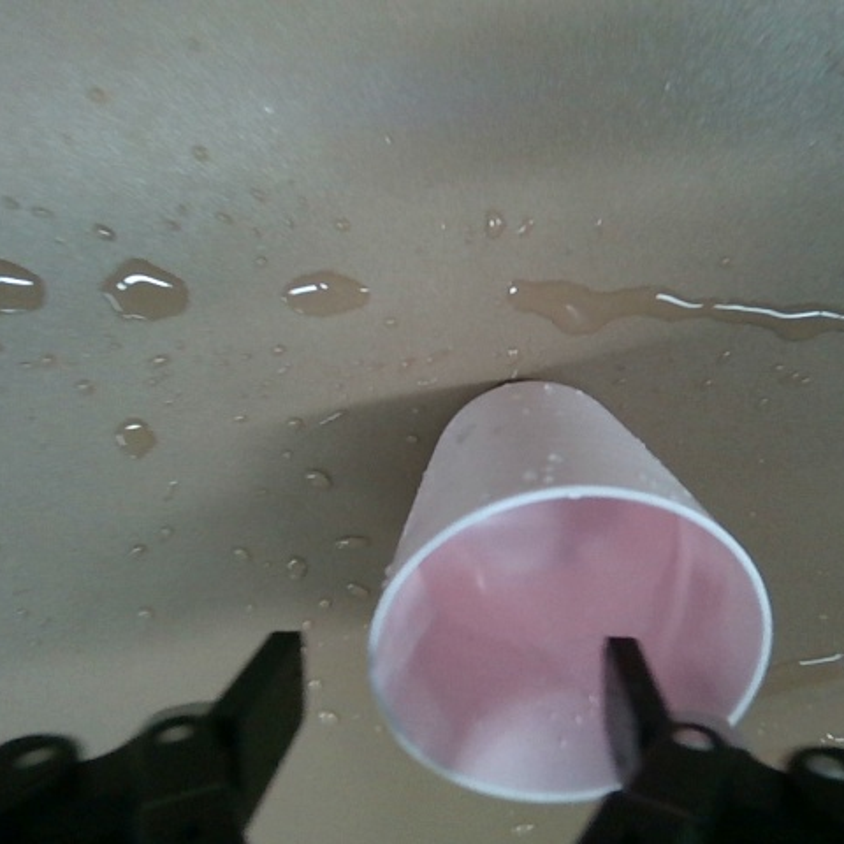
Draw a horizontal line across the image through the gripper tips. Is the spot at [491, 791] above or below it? below
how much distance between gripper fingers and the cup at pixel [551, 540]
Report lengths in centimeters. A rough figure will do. about 6 centimeters
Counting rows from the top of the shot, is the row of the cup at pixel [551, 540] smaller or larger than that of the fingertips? smaller
